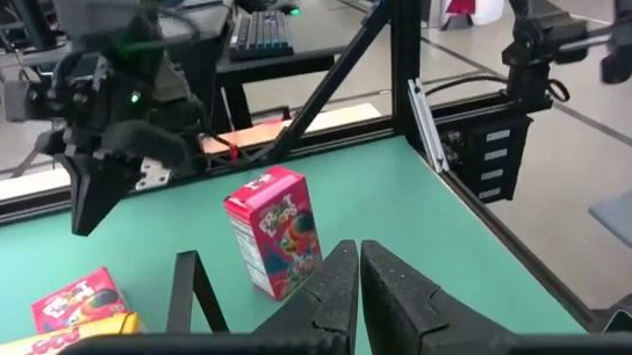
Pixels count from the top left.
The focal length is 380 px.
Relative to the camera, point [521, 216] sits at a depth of 1.7 m.
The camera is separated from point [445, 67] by 3.3 m.
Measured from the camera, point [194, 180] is 0.6 m away.
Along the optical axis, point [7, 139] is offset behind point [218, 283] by 2.6 m.
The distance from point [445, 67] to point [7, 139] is 3.7 m.
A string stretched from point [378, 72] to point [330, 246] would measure 3.1 m.
